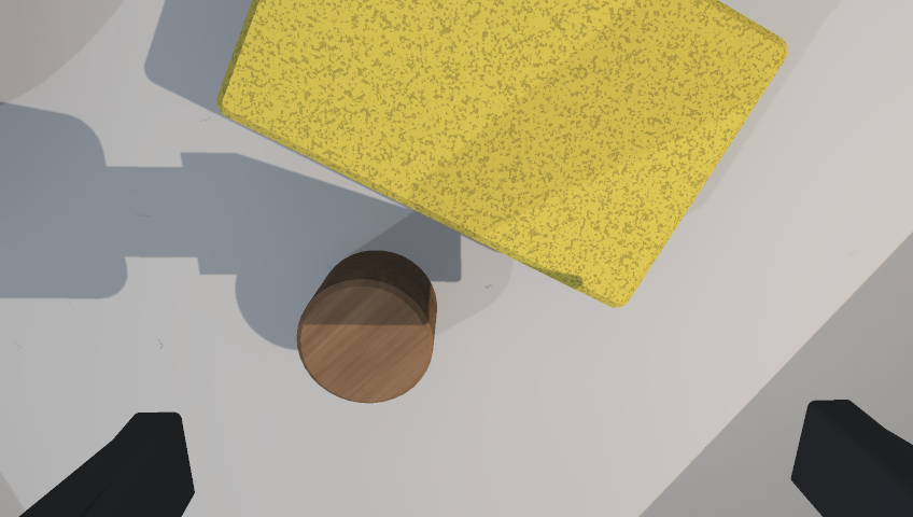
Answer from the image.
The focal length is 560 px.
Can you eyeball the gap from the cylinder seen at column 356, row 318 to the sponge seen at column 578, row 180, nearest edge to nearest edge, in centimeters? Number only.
2.1

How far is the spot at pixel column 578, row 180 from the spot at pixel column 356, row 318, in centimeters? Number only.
6.3

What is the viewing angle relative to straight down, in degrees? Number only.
18

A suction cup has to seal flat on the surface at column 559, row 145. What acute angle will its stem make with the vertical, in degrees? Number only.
0

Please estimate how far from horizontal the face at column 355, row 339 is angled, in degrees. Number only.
0

